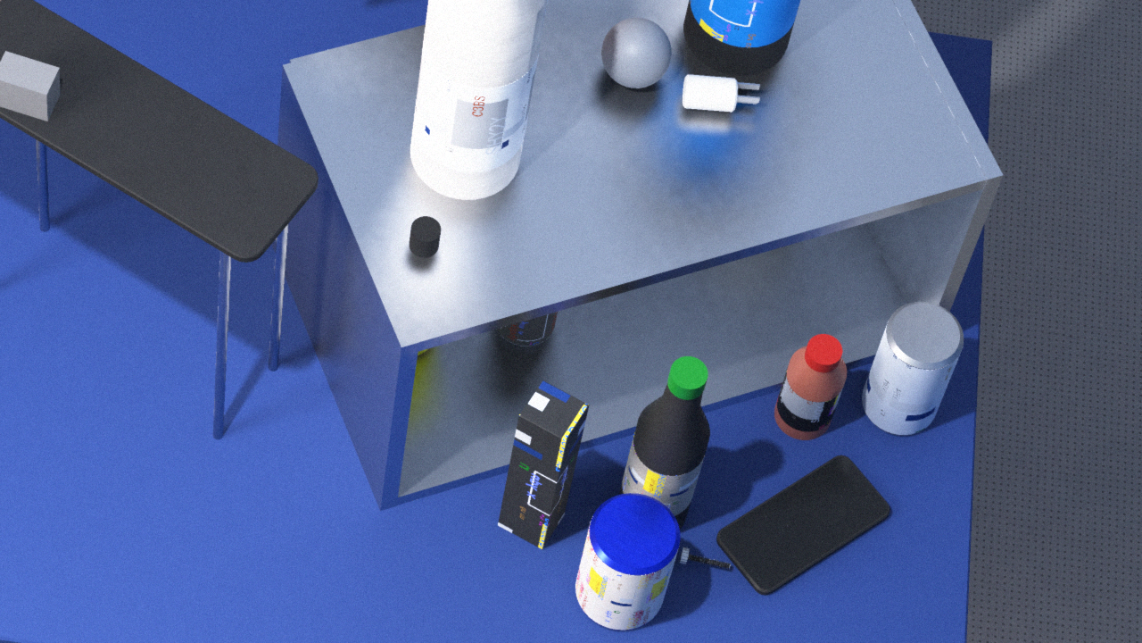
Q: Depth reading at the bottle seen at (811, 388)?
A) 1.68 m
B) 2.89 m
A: B) 2.89 m
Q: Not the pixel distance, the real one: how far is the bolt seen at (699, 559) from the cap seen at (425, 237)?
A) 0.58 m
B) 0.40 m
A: B) 0.40 m
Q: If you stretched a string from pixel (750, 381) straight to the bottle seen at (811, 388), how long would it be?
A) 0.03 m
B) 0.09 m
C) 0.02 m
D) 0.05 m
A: B) 0.09 m
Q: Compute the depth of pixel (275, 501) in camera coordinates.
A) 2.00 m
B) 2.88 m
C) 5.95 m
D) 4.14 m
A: B) 2.88 m
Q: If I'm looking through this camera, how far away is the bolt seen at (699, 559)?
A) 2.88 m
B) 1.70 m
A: A) 2.88 m
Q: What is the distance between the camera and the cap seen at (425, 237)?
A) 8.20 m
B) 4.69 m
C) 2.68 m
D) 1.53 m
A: C) 2.68 m
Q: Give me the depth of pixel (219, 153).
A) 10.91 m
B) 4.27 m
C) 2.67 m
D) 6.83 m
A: C) 2.67 m
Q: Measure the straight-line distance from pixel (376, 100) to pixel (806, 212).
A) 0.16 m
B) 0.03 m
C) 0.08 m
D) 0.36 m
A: D) 0.36 m
